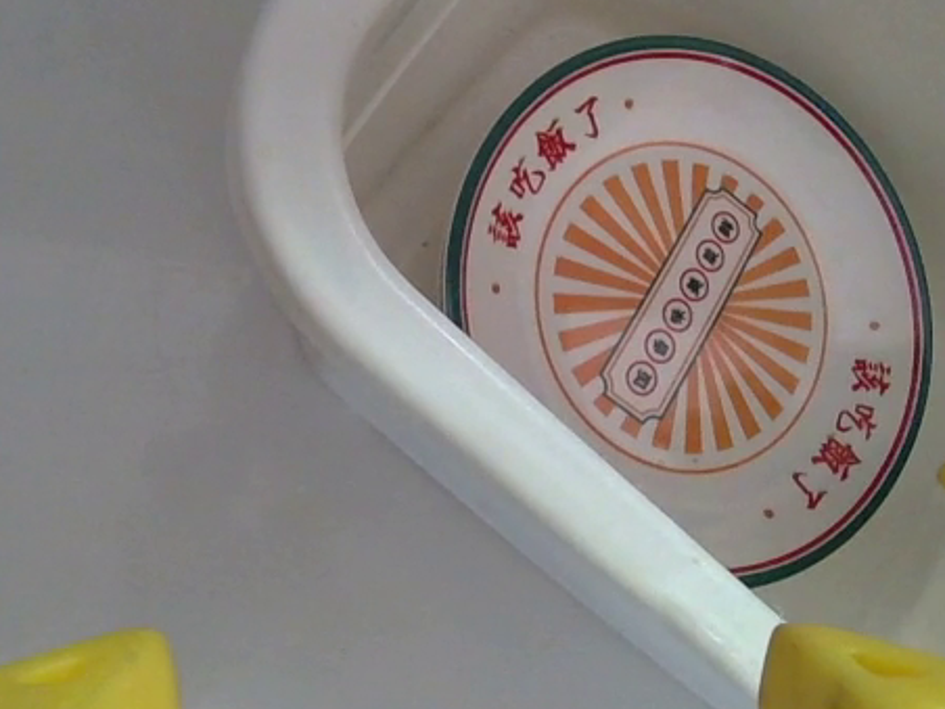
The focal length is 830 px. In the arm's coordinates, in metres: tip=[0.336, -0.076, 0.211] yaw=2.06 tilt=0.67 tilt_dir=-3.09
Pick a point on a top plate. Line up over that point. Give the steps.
Top plate: pixel (684, 254)
Spot straight below the gripper: (287, 552)
Error right in the picture ≈ 0.126 m
Error up in the picture ≈ 0.098 m
Picture right, in the arm's axes = (cos(yaw), sin(yaw)) = (cos(2.06), sin(2.06)) = (-0.470, 0.883)
Picture up, in the arm's axes = (-sin(yaw), cos(yaw)) = (-0.883, -0.470)
Move = error right × picture right + error up × picture up = 0.126 × (-0.470, 0.883) + 0.098 × (-0.883, -0.470) = (-0.146, 0.065) m
Goal = tip + move = (0.336, -0.076) + (-0.146, 0.065) = (0.190, -0.011) m
Distance to move = √((-0.146)² + 0.065²) = 0.160 m
Lined up before moving (within 0.02 m)? 0.160 ≥ 0.02, so no
